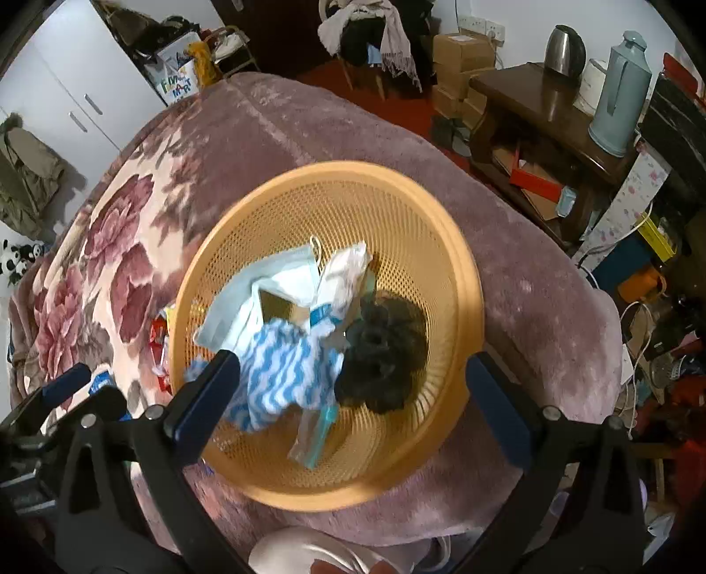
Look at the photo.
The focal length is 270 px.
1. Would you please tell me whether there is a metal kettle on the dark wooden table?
Yes, there is.
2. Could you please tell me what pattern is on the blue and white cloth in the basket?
It has a pattern of wavy stripes.
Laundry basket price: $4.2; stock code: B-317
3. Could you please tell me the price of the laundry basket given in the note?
The laundry basket's price is $4.2.
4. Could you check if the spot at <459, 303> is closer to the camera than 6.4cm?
no
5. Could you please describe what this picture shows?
A round yellow-orange basket holding a face mask, a blue and white cloth, a dark ruffled item and some packets sits on a floral blanket in a cluttered room, with gripper fingers on either side.
